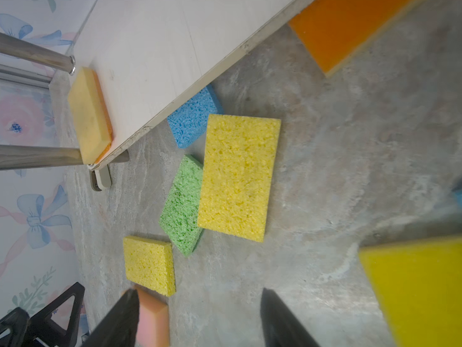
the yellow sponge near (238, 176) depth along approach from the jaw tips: 5.6in
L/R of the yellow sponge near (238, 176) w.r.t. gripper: right
